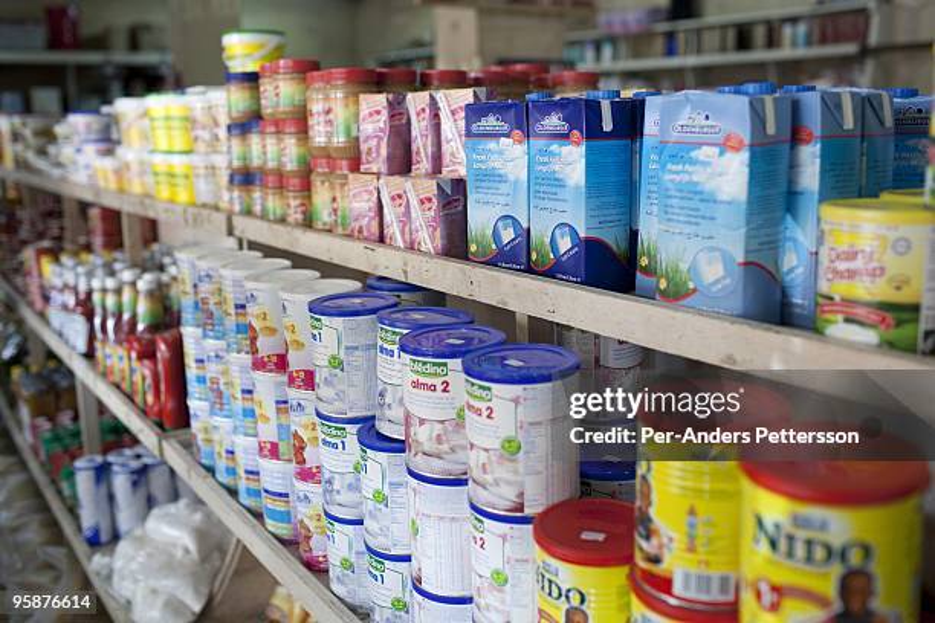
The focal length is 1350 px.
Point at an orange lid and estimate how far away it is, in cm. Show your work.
Location: (587, 532)
Edges: (533, 529), (631, 535)
Size in the image = sqrt((631 - 533)^2 + (535 - 529)^2) = 98 px
Real size ≈ 8.9 cm
Distance from the camera = focal length * real size / size in the image = 1350 * 8.9 / 98 = 122.6 cm
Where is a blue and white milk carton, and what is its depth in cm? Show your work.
Location: (815, 185)
Edges: (793, 322), (830, 90)
Size in the image = sqrt((830 - 793)^2 + (322 - 90)^2) = 235 px
Real size ≈ 19.8 cm
Distance from the camera = focal length * real size / size in the image = 1350 * 19.8 / 235 = 113.7 cm
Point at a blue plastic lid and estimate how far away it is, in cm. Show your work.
Location: (521, 364)
Edges: (462, 364), (579, 362)
Size in the image = sqrt((579 - 462)^2 + (364 - 362)^2) = 117 px
Real size ≈ 11.2 cm
Distance from the camera = focal length * real size / size in the image = 1350 * 11.2 / 117 = 129.2 cm
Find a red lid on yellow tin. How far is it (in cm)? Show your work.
Location: (839, 480)
Edges: (747, 477), (928, 481)
Size in the image = sqrt((928 - 747)^2 + (481 - 477)^2) = 181 px
Real size ≈ 13.5 cm
Distance from the camera = focal length * real size / size in the image = 1350 * 13.5 / 181 = 100.7 cm
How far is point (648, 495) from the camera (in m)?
1.128
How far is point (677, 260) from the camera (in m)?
1.190
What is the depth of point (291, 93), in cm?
183.9
